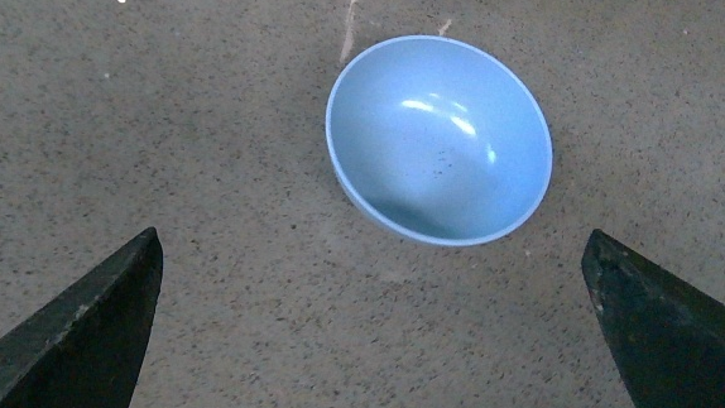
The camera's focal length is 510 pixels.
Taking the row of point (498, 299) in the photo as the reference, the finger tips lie above it.
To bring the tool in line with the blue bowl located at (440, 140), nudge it right.
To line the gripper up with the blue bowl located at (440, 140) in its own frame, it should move 2.9 in to the right and 4.0 in down.
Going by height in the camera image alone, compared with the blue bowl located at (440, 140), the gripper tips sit lower.
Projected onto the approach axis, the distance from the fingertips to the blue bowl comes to 8.6 in.
